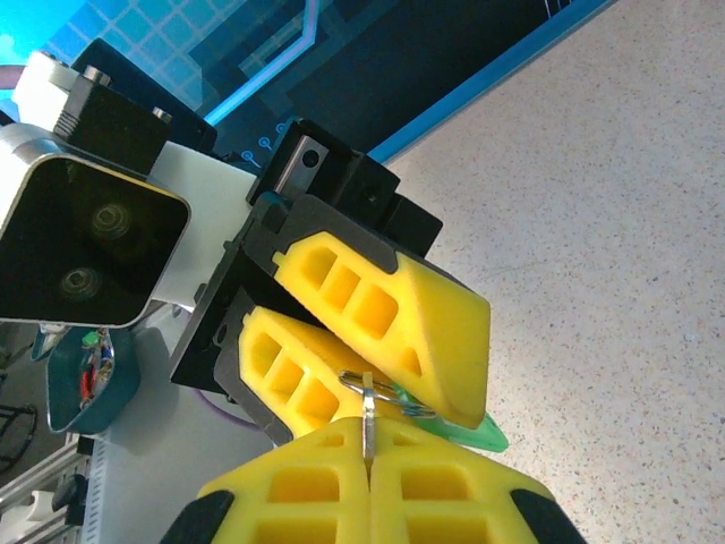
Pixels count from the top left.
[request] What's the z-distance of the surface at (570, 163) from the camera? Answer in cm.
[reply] around 54.4 cm
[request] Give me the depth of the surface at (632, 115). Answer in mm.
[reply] around 531 mm
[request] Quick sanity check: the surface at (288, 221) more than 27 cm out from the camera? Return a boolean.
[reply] false
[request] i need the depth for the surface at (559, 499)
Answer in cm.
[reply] around 38.0 cm
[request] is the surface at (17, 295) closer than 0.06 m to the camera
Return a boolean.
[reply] false
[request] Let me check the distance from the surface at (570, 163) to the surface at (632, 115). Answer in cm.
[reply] around 9.1 cm
